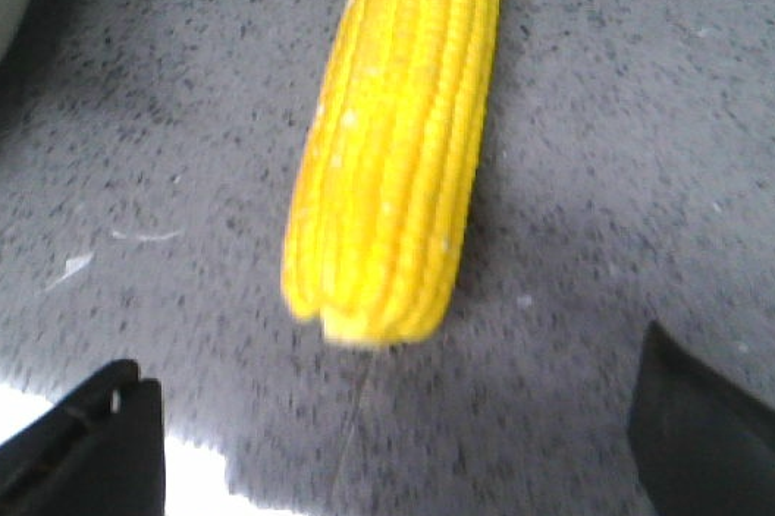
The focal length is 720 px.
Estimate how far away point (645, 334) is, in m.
0.231
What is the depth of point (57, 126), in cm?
24.4
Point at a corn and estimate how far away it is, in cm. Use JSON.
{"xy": [373, 244], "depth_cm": 19.2}
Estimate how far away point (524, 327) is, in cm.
23.2
